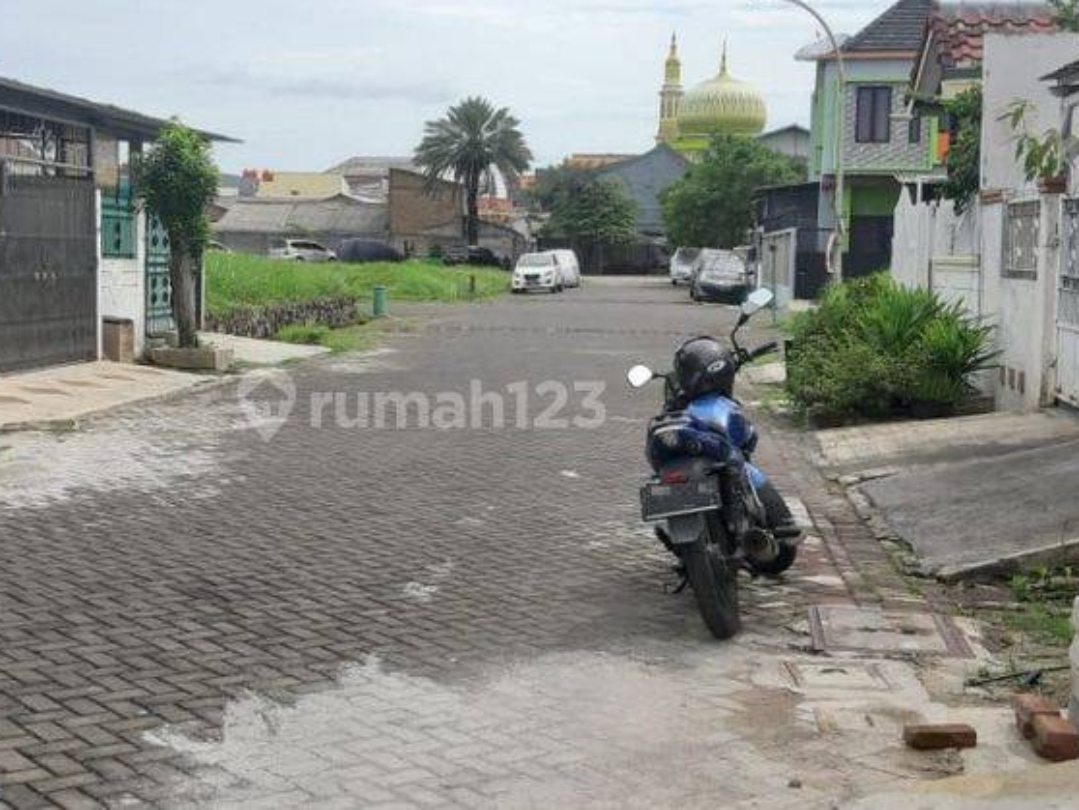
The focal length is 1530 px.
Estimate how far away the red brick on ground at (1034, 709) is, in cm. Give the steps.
Opposite edges: (1017, 728), (1051, 700)
Physical span ≈ 15.9 cm
Span in the image = √((1051 − 1017)² + (728 − 700)²) = 44 px
Depth = focal length × physical span / span in the image = 1530 × 15.9 / 44 = 552.9 cm
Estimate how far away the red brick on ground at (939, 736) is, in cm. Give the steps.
Opposite edges: (902, 737), (977, 735)
Physical span ≈ 26.2 cm
Span in the image = √((977 − 902)² + (737 − 735)²) = 75 px
Depth = focal length × physical span / span in the image = 1530 × 26.2 / 75 = 534.5 cm
